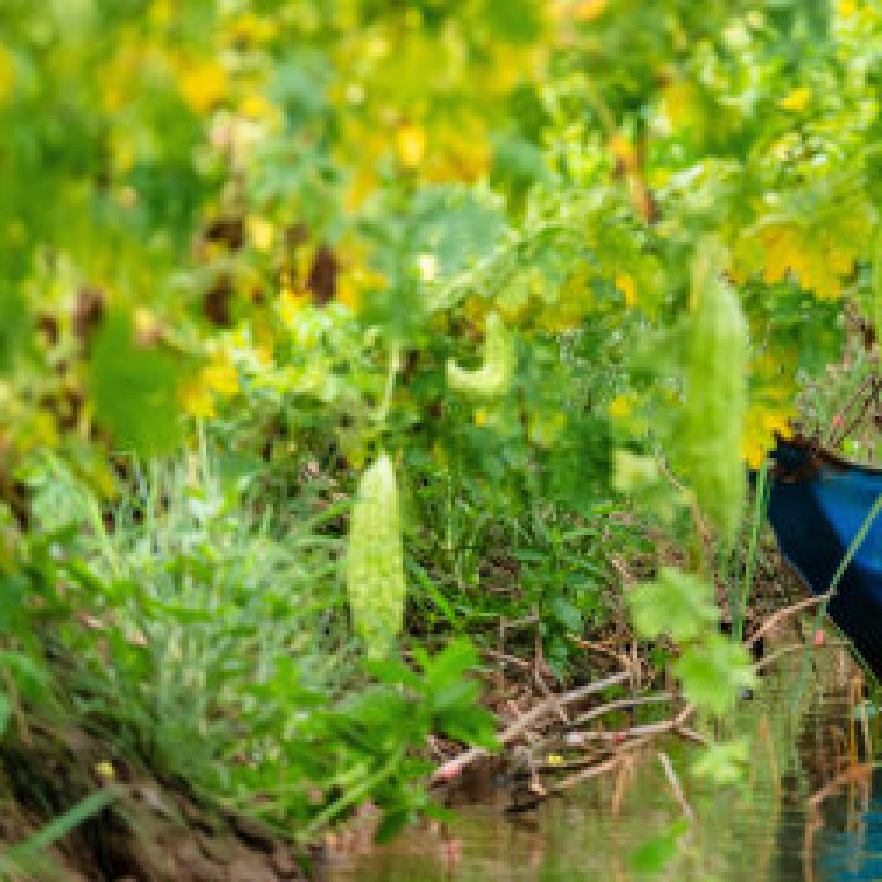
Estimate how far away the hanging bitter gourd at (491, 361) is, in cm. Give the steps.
Opposite edges: (508, 325), (451, 389)
True size ≈ 17.1 cm
Apparent size = √((508 − 451)² + (389 − 325)²) = 86 px
Focal length ≈ 5560 px
Depth = focal length × true size / apparent size = 5560 × 17.1 / 86 = 1105.5 cm
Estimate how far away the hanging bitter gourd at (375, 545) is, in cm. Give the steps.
Opposite edges: (375, 457), (383, 660)
True size ≈ 37.3 cm
Apparent size = √((383 − 375)² + (660 − 457)²) = 203 px
Depth = focal length × true size / apparent size = 5560 × 37.3 / 203 = 1021.6 cm
